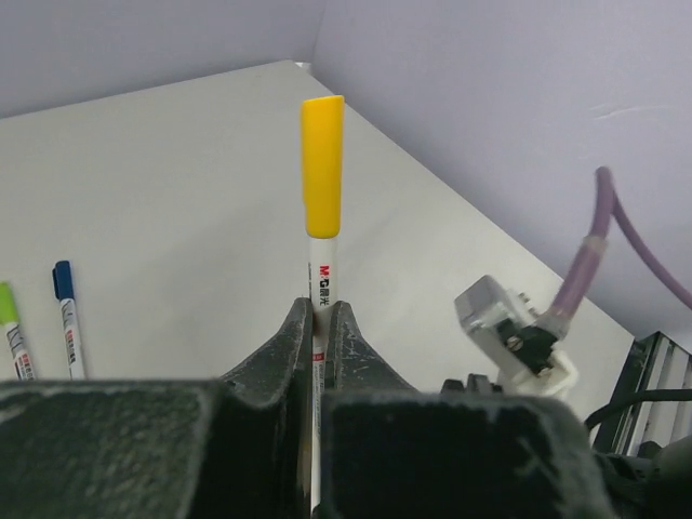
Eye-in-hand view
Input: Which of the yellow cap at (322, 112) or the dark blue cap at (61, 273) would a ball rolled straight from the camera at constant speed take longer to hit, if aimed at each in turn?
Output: the dark blue cap
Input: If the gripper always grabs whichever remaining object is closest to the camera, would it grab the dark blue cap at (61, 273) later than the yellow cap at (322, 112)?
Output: yes
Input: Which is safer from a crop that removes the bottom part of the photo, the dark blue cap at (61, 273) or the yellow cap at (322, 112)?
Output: the yellow cap
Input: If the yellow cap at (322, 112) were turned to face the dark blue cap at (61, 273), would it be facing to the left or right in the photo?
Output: left
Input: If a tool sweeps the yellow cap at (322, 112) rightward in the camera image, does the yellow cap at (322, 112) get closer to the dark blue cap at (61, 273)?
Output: no
